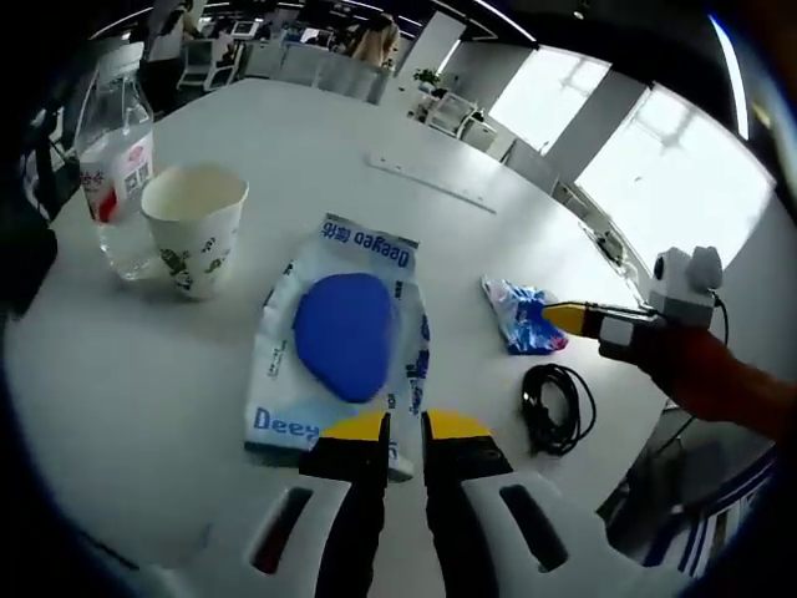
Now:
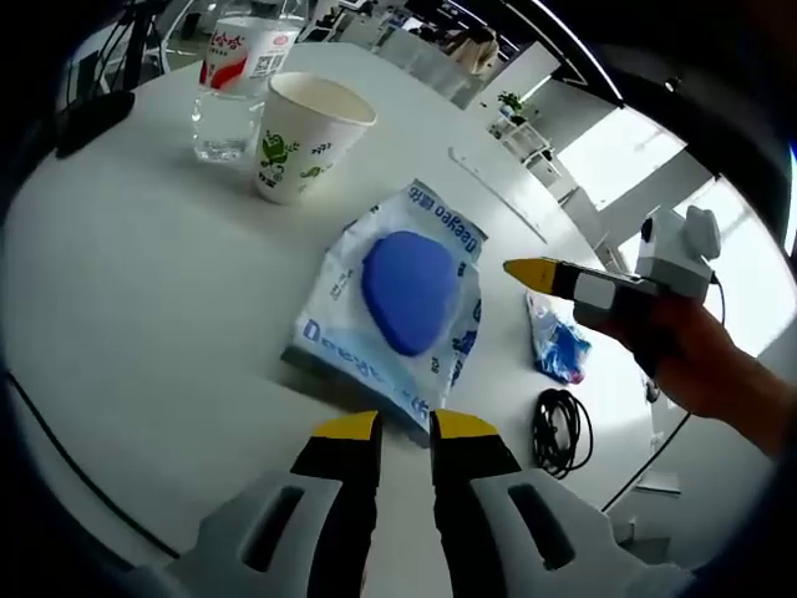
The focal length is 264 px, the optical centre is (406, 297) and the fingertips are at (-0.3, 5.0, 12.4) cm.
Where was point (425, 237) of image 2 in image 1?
[349, 273]
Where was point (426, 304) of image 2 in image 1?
[366, 344]
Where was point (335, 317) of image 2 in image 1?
[280, 395]
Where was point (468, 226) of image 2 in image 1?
[394, 241]
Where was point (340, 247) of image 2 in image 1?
[265, 324]
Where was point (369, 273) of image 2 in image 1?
[300, 338]
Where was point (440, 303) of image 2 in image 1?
[381, 336]
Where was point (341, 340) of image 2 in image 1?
[291, 415]
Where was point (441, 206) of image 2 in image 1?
[359, 232]
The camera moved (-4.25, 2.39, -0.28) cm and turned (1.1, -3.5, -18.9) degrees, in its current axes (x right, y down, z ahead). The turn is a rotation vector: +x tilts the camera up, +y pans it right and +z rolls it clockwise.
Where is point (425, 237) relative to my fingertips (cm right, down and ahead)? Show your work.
In image 1: (349, 273)
Lens distortion: small
Corrected for the turn = (349, 273) rotated by (-1.1, 3.5, 18.9) degrees = (375, 264)
Parallax in x = 375 - 425 = -50 px
Pixels from centre = 375 - 406 = -31 px
Depth = (focal length * move right - pixels from centre * move ahead) / parallax = (264 * (-4.25) - (-31) * (-0.28)) / (-50) = (-1122 - 8.68) / (-50) = -1130.68 / (-50) = 22.6 cm
Right of the camera = (x - centre x) * depth / focal length = (425 - 406) * 22.6 / 264 = 1.6 cm
Down from the camera = (y - centre y) * depth / focal length = (237 - 297) * 22.6 / 264 = -5.1 cm
Offset = (right, down, depth) - fingertips = (1.6, -5.1, 22.6) - (-0.3, 5.0, 12.4) = (1.9, -10.1, 10.2) cm
Is that point where the fingertips would close? no
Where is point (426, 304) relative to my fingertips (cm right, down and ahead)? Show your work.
In image 1: (366, 344)
Lens distortion: small
Corrected for the turn = (366, 344) rotated by (-1.1, 3.5, 18.9) degrees = (368, 336)
Parallax in x = 368 - 426 = -58 px
Pixels from centre = 368 - 406 = -38 px
Depth = (focal length * move right - pixels from centre * move ahead) / parallax = (264 * (-4.25) - (-38) * (-0.28)) / (-58) = (-1122 - 10.64) / (-58) = -1132.64 / (-58) = 19.5 cm
Right of the camera = (x - centre x) * depth / focal length = (426 - 406) * 19.5 / 264 = 1.5 cm
Down from the camera = (y - centre y) * depth / focal length = (304 - 297) * 19.5 / 264 = 0.5 cm
Offset = (right, down, depth) - fingertips = (1.5, 0.5, 19.5) - (-0.3, 5.0, 12.4) = (1.8, -4.5, 7.1) cm
Is that point where the fingertips would close? no
